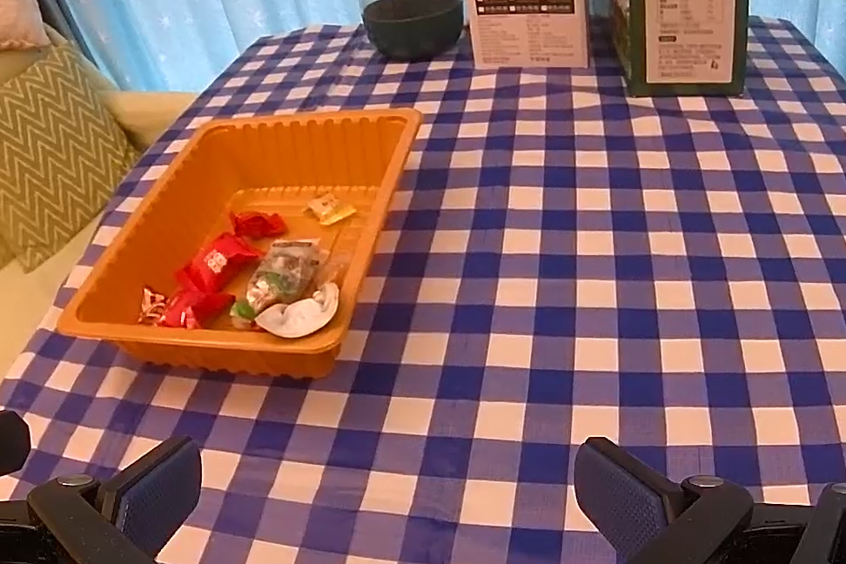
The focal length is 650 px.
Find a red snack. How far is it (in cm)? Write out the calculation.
Position in the image: (251, 223)
Edges: (231, 224), (285, 224)
Size in the image = 285 − 231 = 54 px
Real size ≈ 4.6 cm
Depth = focal length × real size / size in the image = 650 × 4.6 / 54 = 55.4 cm
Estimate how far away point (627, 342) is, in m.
0.40
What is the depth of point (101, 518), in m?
0.08
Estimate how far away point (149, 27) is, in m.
1.36
